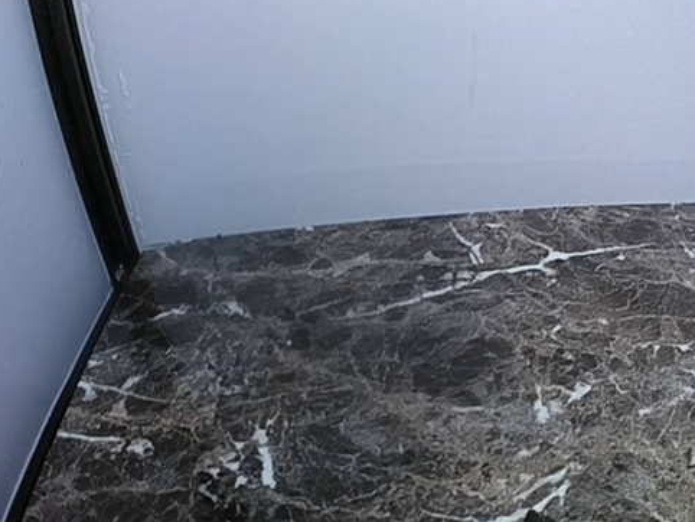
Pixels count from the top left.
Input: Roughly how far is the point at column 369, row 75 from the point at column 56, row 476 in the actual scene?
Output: It comes to 0.382 m.
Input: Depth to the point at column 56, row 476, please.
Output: The point at column 56, row 476 sits about 0.219 m away.
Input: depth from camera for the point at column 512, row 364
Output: Its depth is about 0.278 m.
